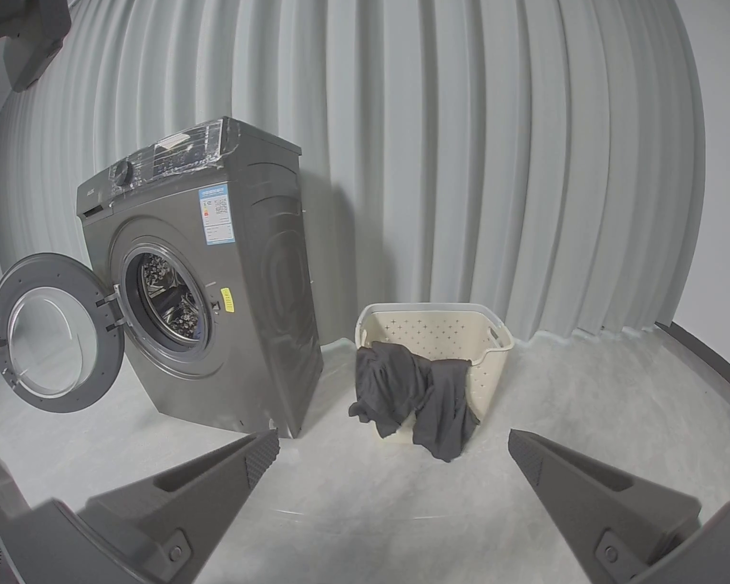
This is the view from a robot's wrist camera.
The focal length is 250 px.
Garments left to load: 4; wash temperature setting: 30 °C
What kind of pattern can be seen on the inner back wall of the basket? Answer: The inner back wall of the basket has a pattern of small cross-shaped perforations.
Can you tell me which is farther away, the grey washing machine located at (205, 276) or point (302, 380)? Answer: Point (302, 380).
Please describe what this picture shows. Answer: The picture shows a front-loading washing machine with its door open, standing beside a cream basket with dark fabric draped over its edge, with gripper fingers visible in the foreground.
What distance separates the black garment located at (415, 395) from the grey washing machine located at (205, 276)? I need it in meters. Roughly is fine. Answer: Around 0.52 meters.
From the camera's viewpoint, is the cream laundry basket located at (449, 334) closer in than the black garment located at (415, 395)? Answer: No.
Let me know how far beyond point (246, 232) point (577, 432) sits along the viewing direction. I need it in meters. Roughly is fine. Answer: Around 0.09 meters.
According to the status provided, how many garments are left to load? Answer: There are 4 garments left to load.
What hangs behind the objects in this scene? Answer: A pale curtain with vertical folds hangs behind the objects.
